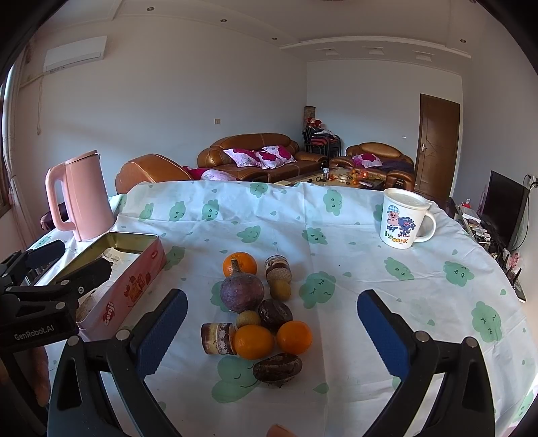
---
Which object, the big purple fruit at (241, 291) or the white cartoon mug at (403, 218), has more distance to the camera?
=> white cartoon mug
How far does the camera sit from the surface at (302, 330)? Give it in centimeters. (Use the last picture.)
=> 17.5
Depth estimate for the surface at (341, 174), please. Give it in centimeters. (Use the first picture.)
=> 217.3
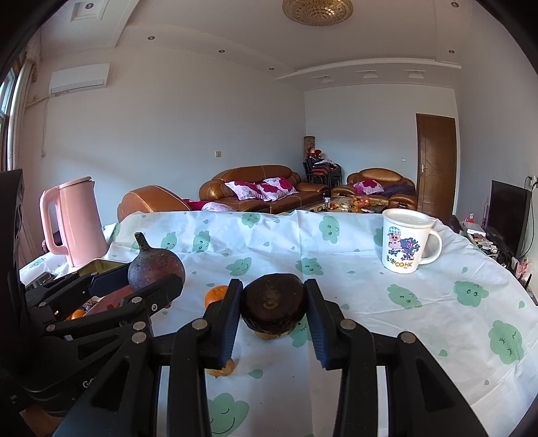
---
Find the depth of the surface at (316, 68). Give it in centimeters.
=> 297.4
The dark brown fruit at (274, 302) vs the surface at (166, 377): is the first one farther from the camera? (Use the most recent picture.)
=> No
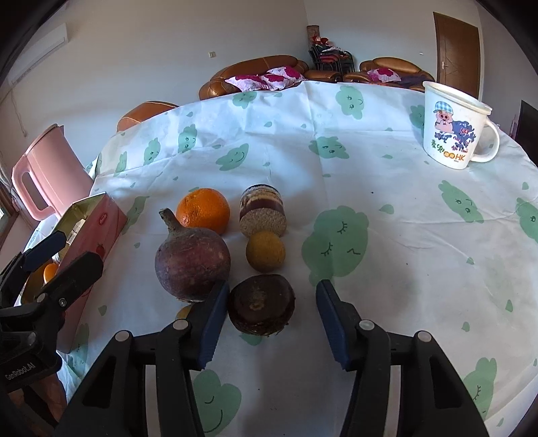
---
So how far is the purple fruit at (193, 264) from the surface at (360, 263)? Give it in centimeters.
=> 10.3
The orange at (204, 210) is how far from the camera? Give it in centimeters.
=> 14.9
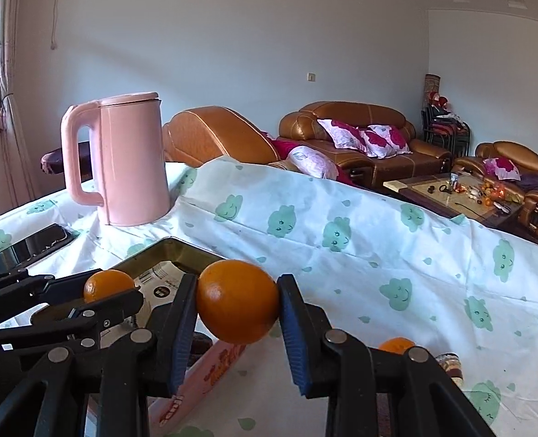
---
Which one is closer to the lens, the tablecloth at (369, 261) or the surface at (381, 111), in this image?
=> tablecloth at (369, 261)
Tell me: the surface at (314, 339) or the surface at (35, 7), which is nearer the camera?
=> surface at (314, 339)
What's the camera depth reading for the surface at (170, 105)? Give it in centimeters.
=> 218.4
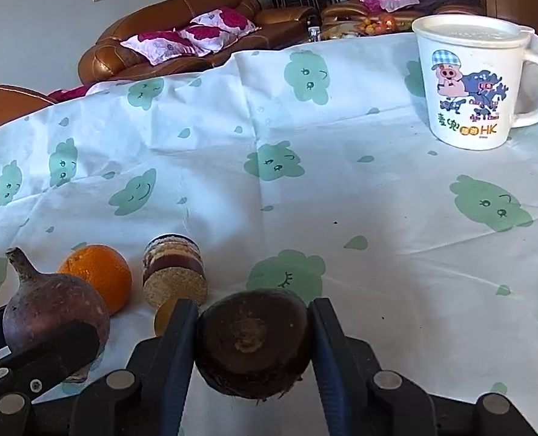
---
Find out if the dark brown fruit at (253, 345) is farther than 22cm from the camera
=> No
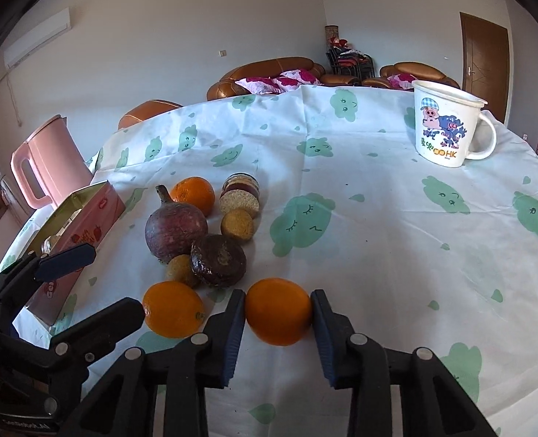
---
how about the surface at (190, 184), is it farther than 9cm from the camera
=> Yes
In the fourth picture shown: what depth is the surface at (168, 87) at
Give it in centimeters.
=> 210.8
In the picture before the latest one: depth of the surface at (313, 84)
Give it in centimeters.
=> 35.0
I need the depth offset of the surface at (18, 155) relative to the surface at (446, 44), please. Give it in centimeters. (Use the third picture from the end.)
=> -183.5
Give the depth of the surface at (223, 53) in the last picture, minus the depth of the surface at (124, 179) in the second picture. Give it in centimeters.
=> 36.9
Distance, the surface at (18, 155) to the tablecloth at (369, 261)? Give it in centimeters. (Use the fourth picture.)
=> 218.8
